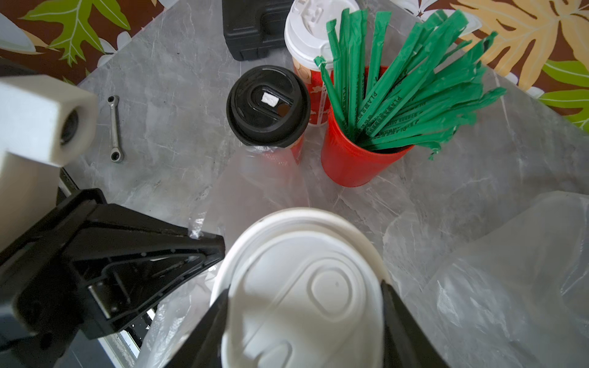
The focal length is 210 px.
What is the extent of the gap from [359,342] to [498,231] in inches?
14.19

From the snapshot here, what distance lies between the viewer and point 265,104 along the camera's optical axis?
20.7 cm

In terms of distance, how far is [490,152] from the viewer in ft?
1.201

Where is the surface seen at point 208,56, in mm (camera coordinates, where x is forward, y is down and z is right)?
(438, -251, -179)

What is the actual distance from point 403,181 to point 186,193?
0.389m

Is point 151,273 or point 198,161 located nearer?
point 151,273

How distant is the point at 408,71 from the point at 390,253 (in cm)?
25.3

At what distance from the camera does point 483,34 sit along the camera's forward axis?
39.6 cm

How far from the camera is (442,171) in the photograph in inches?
14.32

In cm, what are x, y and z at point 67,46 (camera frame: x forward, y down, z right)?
(43.5, -26.9, -47.7)

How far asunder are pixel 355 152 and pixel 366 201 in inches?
6.08

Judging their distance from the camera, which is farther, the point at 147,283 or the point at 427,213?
the point at 427,213

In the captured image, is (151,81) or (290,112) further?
(151,81)

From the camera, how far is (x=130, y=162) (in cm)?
39.7

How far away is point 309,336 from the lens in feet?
0.252

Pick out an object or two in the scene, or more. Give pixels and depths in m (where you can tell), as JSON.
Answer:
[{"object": "black lid", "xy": [268, 105], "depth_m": 0.206}, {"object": "tall red printed paper cup", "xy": [315, 92]}, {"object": "red pot", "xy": [354, 159], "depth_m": 0.247}]

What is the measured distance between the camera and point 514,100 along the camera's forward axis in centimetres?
38.3

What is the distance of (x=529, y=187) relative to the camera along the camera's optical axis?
351 millimetres
